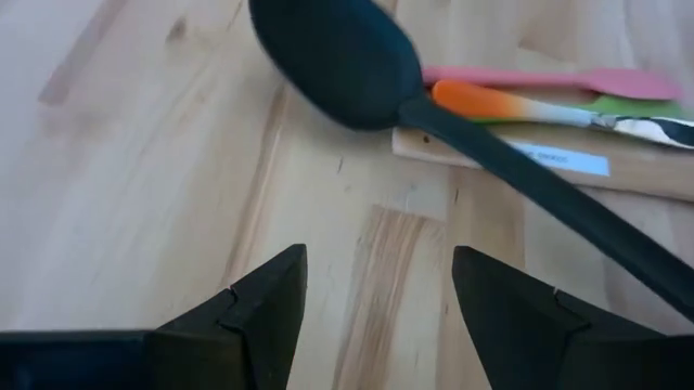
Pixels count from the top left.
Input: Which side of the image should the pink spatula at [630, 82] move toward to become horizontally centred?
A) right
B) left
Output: B) left
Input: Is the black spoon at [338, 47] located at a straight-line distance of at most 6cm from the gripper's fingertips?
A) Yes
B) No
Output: B) No
